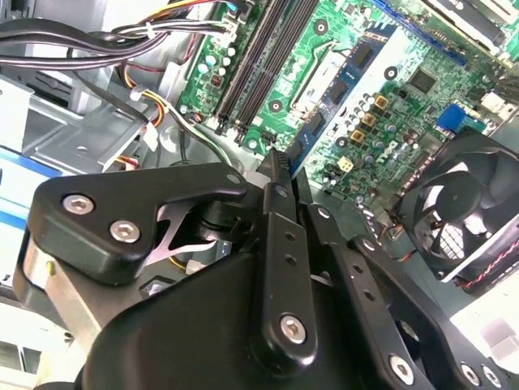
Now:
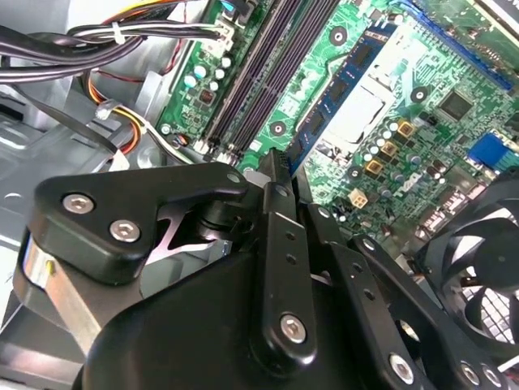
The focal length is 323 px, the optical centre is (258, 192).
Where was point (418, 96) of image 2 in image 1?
[389, 74]
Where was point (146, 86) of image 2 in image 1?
[166, 75]
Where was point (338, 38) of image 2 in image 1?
[321, 29]
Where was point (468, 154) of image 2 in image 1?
[436, 123]
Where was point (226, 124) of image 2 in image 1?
[233, 103]
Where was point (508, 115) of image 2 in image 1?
[467, 88]
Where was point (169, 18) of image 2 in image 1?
[187, 17]
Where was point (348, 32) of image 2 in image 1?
[328, 24]
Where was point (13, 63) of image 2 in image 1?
[74, 54]
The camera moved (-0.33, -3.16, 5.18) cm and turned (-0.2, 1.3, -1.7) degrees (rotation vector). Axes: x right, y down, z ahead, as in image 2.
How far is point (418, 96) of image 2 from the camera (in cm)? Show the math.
Match in image 1: (389, 74)
Lens distortion: small
With the camera's turn undone = (389, 74) rotated by (0.2, -1.3, 1.7) degrees = (384, 78)
Parallax in x = 384 − 418 = -34 px
Pixels from centre = 384 − 258 = 126 px
Depth = (focal length × move right − pixels from centre × move ahead) ÷ parallax = (323 × (-0.33) − 126 × 5.18) ÷ (-34) = (-106.59 − 652.68) ÷ (-34) = -759.27 ÷ (-34) = 22.3 cm
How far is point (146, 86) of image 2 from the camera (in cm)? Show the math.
Match in image 1: (166, 75)
Lens distortion: small
With the camera's turn undone = (166, 75) rotated by (0.2, -1.3, 1.7) degrees = (161, 70)
Parallax in y = 70 − 86 = -16 px
Pixels from centre = 70 − 192 = -122 px
Depth = (focal length × move down − pixels from centre × move ahead) ÷ parallax = (323 × (-3.16) − (-122) × 5.18) ÷ (-16) = (-1020.68 − (-631.96)) ÷ (-16) = -388.72 ÷ (-16) = 24.3 cm
